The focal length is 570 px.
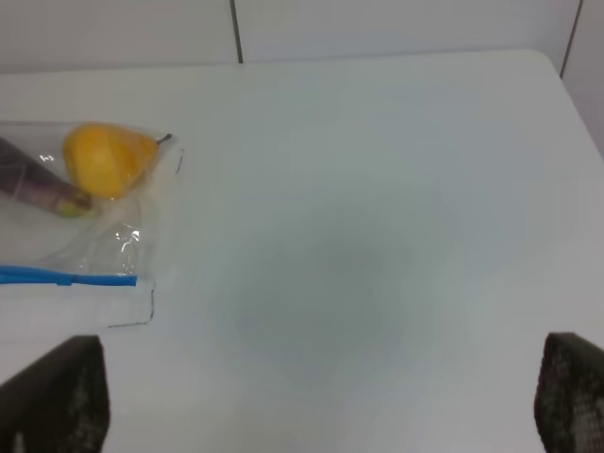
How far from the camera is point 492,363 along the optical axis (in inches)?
15.98

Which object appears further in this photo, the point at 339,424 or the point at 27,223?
the point at 27,223

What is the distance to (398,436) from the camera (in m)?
0.376

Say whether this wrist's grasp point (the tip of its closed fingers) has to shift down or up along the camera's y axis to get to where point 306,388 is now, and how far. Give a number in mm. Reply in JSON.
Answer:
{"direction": "down", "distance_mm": 81}

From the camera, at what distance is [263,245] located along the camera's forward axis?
0.499 m

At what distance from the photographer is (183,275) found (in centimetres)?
48.4

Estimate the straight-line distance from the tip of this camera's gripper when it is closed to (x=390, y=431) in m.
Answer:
0.284

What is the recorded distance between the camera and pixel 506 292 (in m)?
0.446

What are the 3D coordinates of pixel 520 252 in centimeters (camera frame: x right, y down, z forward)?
(18.1, 1.8, 47.1)

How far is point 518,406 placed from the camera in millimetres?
383

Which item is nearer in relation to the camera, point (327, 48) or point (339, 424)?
point (339, 424)

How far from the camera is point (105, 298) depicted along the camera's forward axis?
47.4 cm

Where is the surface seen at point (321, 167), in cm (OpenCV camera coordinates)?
(2.1, -6.2, 56.1)

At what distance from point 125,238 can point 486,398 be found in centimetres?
33.1

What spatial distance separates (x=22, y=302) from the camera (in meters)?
0.479

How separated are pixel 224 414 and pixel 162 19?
47.6 cm

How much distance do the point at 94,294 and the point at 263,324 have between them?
148mm

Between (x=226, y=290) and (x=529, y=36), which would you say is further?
(x=529, y=36)

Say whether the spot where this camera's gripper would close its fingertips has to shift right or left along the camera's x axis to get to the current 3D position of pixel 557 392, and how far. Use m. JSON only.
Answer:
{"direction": "right", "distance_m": 0.045}

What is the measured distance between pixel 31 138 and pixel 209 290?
1.003 ft

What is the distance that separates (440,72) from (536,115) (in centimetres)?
12.3

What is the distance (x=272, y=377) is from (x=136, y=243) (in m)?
0.188

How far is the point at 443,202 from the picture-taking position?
516 millimetres

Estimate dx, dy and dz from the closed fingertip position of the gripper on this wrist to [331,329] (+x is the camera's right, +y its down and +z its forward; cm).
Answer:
(2.0, 4.6, 31.6)

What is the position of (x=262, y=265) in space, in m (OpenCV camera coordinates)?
(-0.032, 0.030, 0.483)
